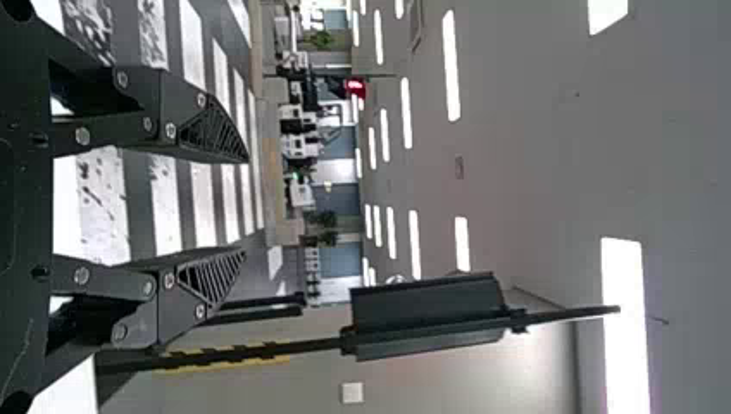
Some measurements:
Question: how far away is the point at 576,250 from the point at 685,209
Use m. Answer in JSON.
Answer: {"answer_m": 0.78}

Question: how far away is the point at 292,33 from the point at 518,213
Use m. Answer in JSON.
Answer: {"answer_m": 6.37}

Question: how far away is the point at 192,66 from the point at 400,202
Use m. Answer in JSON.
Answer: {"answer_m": 4.41}

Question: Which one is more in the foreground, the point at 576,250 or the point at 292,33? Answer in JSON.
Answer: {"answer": "point at 576,250"}

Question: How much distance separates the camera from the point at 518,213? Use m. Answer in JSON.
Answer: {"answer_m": 3.01}

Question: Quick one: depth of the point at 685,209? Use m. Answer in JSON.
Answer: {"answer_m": 1.62}

